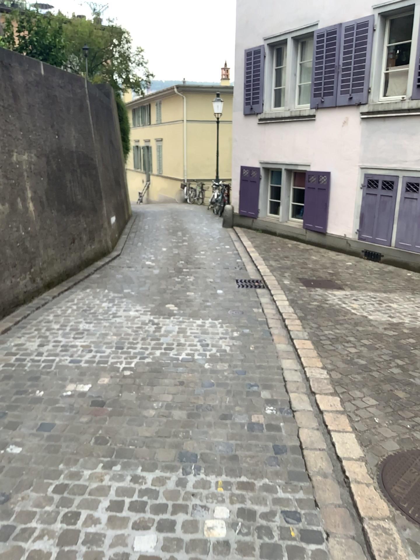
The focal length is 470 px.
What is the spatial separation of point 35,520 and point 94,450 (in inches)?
20.8

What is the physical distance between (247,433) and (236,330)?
69.5 inches

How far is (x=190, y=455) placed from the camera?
2.51 meters

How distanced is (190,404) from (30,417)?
3.19 ft

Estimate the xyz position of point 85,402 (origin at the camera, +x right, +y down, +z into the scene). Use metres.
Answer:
(-0.79, 0.82, 3.00)

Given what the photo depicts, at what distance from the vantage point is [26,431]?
105 inches

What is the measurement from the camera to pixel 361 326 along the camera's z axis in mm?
4645

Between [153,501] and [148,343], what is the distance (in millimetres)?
1981

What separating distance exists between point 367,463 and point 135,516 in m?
1.21

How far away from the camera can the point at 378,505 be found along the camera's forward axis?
2.14 metres

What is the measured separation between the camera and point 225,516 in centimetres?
208

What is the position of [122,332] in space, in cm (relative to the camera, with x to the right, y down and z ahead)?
(-79, 54, 430)

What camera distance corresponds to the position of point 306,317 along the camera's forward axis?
15.8 feet

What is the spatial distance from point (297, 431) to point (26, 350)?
7.45ft

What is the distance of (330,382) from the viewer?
335cm

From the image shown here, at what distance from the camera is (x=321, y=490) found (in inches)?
89.7

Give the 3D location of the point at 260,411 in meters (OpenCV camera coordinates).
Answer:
(0.33, 0.88, 3.00)

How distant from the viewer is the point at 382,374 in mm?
3562
